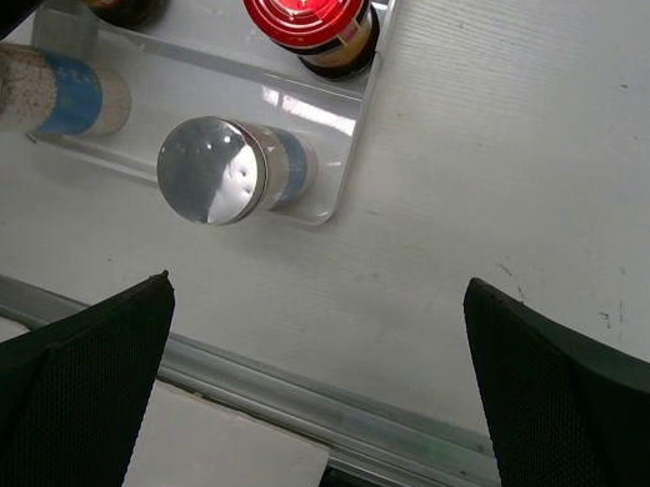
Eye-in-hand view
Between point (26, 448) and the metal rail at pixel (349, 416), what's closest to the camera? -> Point (26, 448)
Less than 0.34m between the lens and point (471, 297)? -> Yes
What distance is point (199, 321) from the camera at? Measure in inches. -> Approx. 17in
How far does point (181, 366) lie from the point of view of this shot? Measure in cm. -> Approx. 46cm
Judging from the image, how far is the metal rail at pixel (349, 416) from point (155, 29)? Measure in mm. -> Approx. 368mm
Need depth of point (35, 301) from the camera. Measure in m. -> Approx. 0.47m
